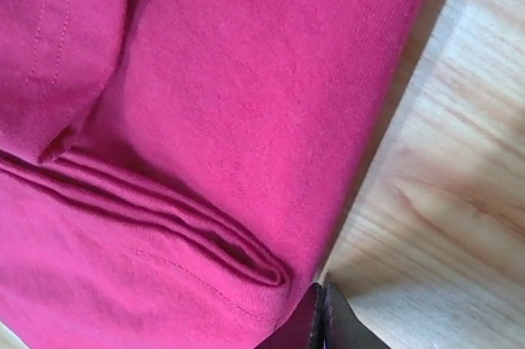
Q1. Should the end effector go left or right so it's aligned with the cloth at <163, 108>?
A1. I'm going with left.

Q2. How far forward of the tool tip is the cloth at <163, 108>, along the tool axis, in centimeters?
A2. Estimated 3.1 centimeters.

